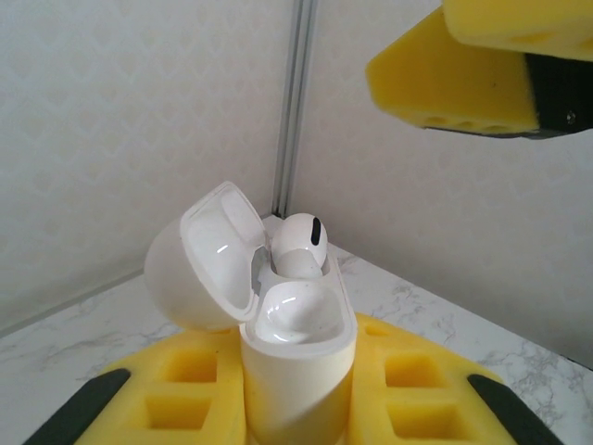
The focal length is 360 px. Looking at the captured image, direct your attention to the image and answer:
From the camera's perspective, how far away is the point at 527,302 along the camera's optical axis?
0.649 metres

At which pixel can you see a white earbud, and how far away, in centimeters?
[301,243], 9.0 centimeters

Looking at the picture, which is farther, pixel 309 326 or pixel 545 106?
pixel 545 106

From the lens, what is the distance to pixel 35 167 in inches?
17.81

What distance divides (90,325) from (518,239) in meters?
0.701

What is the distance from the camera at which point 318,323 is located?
0.071 m

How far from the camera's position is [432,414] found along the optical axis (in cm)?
5.4

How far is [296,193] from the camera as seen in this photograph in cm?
90.2

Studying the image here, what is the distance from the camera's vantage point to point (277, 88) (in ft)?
2.496

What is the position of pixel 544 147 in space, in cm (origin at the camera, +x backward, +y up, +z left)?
(-56.3, 11.6, -39.3)

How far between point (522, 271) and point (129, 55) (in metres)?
0.722

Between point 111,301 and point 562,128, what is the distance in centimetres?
59.3

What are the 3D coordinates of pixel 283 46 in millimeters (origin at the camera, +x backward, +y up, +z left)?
(-726, 353, 22)

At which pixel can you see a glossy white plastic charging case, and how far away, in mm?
[298, 362], 57 mm

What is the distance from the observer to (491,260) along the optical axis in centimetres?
66.5

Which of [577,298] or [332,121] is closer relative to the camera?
[577,298]

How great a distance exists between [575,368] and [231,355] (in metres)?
0.694

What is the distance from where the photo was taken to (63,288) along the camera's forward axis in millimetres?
550

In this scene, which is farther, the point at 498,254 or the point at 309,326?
the point at 498,254
